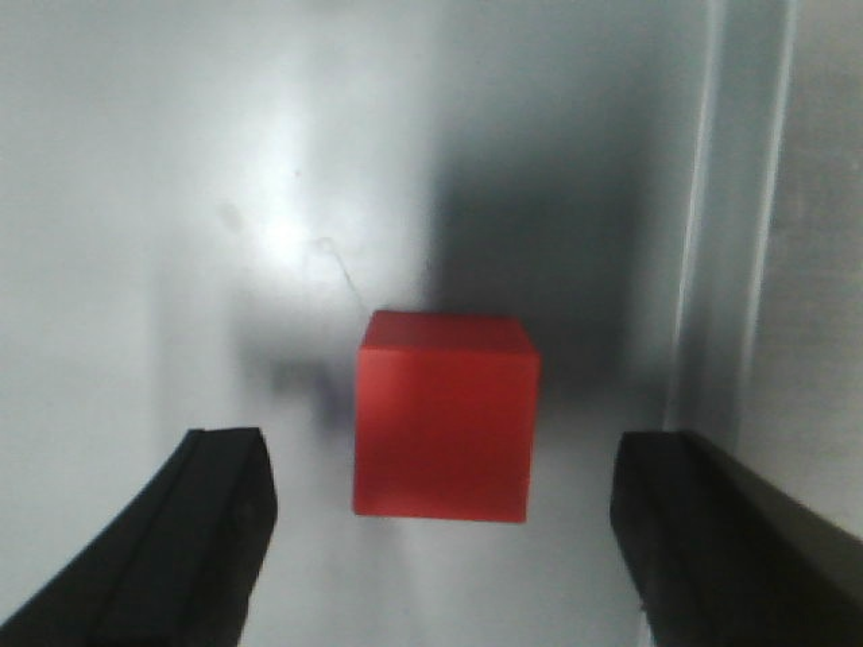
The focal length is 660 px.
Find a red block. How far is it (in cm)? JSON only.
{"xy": [448, 383], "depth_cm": 13.1}
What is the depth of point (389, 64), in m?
0.151
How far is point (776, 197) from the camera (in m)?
0.155
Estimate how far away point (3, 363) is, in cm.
16.9
